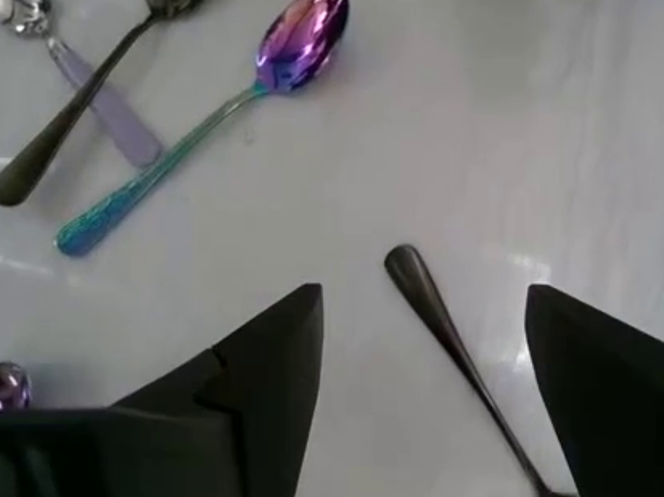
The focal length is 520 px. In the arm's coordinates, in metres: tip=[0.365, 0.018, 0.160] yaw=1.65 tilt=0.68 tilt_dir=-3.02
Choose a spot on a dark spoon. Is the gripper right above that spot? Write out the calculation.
Dark spoon: pixel (460, 353)
Where the gripper would land: (413, 356)
Offset right in the picture ≈ 0.023 m
Offset up in the picture ≈ 0.001 m
Picture right, in the arm's axes = (cos(yaw), sin(yaw)) = (cos(1.65), sin(1.65)) = (-0.079, 0.997)
Picture up, in the arm's axes = (-sin(yaw), cos(yaw)) = (-0.997, -0.079)
Move = offset right × picture right + offset up × picture up = 0.023 × (-0.079, 0.997) + 0.001 × (-0.997, -0.079) = (-0.003, 0.023) m
Goal = tip + move = (0.365, 0.018) + (-0.003, 0.023) = (0.362, 0.041) m
Distance to move = √((-0.003)² + 0.023²) = 0.023 m
Lined up (within 0.02 m)? 0.023 ≥ 0.02, so no
